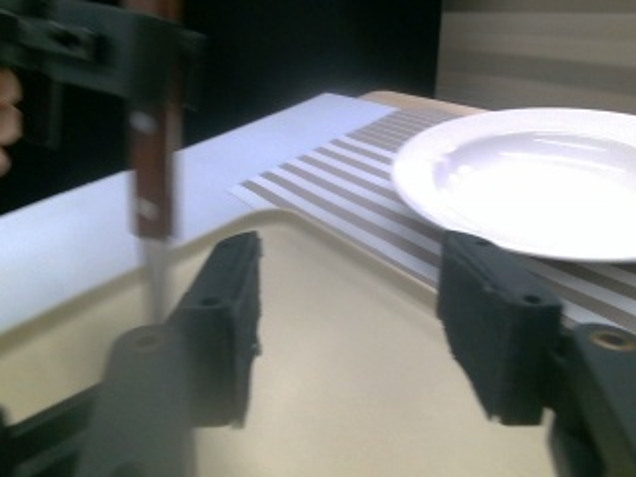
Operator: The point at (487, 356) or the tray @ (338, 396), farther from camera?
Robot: the tray @ (338, 396)
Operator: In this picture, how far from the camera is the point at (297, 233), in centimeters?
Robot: 31.6 centimeters
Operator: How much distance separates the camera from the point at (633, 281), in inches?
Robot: 9.5 inches
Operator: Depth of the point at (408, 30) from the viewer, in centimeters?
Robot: 114.0 centimeters
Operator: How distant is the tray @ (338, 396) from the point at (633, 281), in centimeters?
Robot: 17.8 centimeters
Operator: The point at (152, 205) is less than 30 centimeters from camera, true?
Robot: yes
